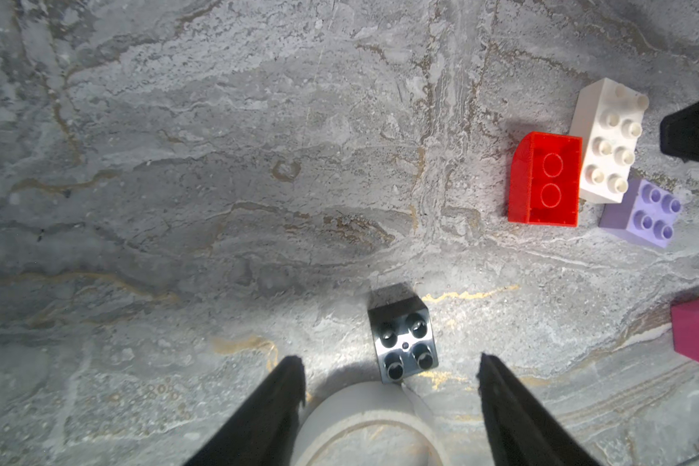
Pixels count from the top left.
### Tell me how far into the scene the black brick at <404, 338> sits, measured from the camera. A rough figure will do. Write numbers in words.
Fifteen centimetres.

